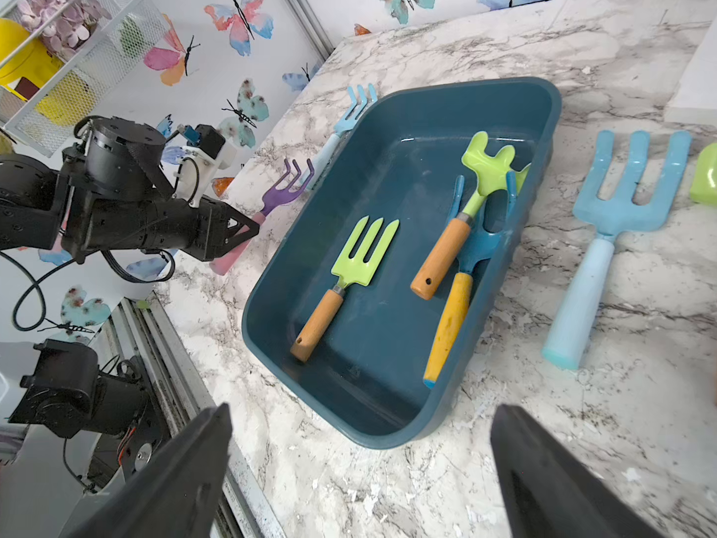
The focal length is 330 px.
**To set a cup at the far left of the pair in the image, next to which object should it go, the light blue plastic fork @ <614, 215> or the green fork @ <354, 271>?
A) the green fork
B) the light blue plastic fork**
A) the green fork

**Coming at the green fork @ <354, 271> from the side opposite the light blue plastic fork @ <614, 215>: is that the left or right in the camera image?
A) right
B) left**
B) left

